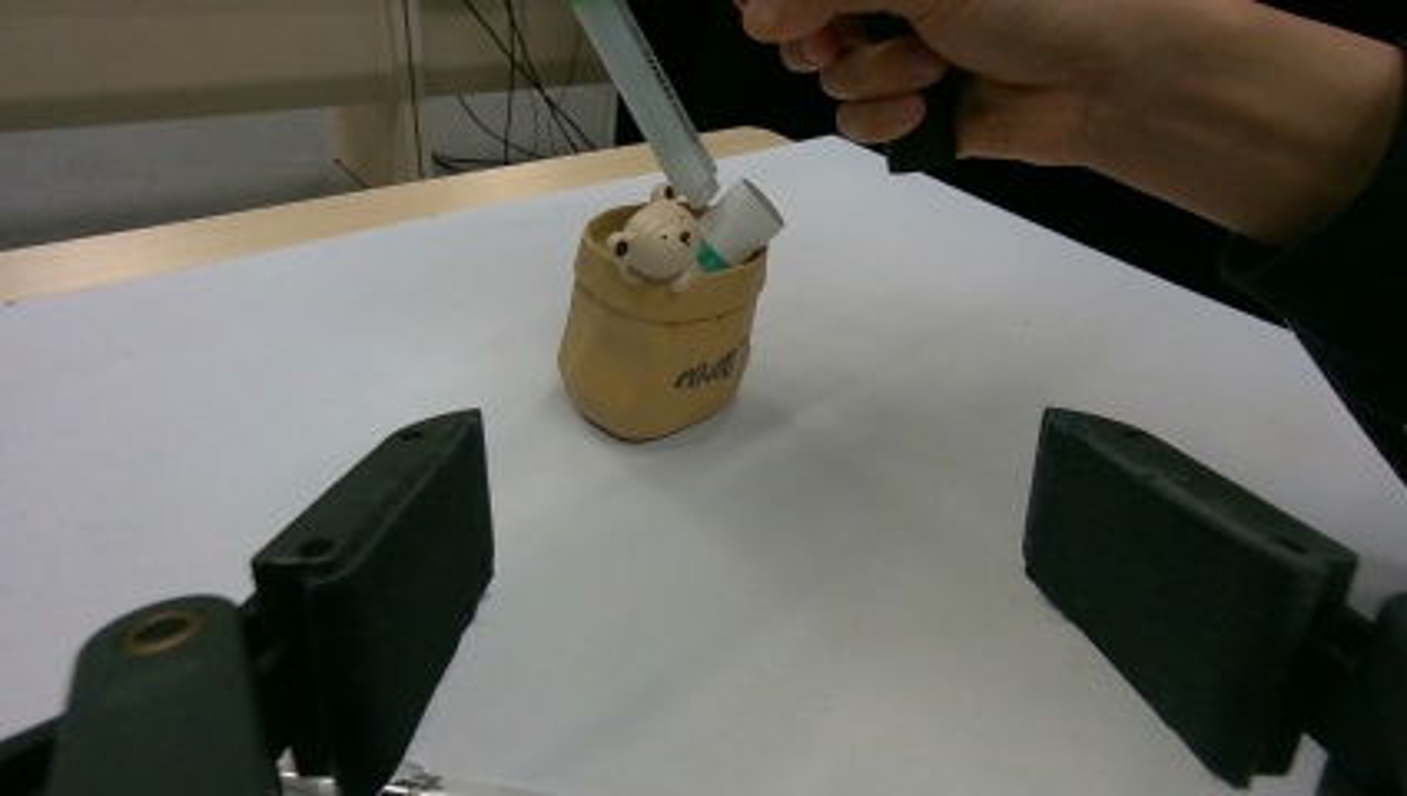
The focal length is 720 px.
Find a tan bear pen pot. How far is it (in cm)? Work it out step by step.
Pixel: (652, 356)
Edge pixels: (572, 311), (748, 346)
Span in pixels = √((748 - 572)² + (346 - 311)²) = 179 px
Real span ≈ 7.4 cm
Depth = focal length · real span / span in pixels = 720 · 7.4 / 179 = 29.8 cm
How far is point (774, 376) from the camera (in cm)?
35.7
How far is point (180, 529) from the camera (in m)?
0.239
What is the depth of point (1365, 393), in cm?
23.4
